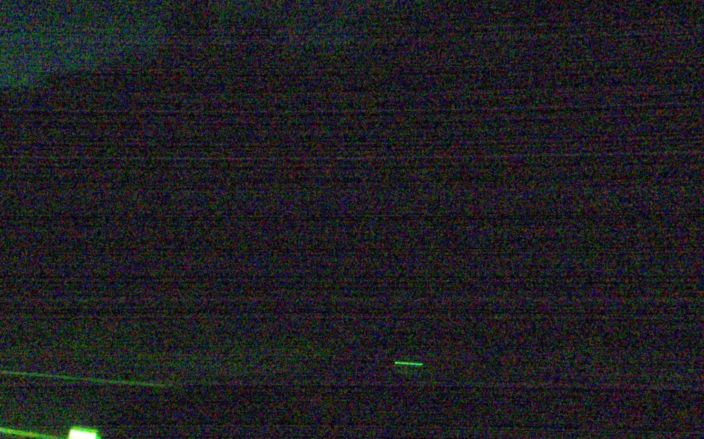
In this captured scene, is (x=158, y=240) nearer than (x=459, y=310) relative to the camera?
No

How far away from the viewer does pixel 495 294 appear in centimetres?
1671

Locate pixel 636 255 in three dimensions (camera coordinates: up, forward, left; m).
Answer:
(-0.82, 16.46, -6.21)

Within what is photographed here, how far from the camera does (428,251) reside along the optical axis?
726 inches

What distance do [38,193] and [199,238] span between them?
11.7 m

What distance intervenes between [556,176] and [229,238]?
9378 millimetres

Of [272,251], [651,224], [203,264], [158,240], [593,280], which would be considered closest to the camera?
[593,280]

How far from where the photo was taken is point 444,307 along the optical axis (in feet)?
53.8

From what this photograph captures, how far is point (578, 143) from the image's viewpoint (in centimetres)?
3128

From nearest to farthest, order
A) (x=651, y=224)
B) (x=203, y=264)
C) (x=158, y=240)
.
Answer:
(x=651, y=224) → (x=203, y=264) → (x=158, y=240)

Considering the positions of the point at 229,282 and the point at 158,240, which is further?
the point at 158,240

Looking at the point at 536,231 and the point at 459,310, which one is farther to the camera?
the point at 536,231

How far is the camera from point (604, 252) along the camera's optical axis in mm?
16343

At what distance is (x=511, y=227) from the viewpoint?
17.7 m

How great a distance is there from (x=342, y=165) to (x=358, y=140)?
1227 millimetres

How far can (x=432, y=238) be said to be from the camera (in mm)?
18624

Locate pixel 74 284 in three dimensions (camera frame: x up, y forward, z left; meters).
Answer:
(-2.08, 22.02, 9.49)

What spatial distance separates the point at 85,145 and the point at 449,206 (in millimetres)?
24239

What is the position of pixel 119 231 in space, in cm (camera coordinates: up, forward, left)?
(-37, 2254, 803)

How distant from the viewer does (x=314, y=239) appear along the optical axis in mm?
19235

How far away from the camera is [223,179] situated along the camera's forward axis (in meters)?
21.6

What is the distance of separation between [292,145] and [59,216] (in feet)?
30.4

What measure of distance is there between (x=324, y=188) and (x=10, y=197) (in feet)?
60.8
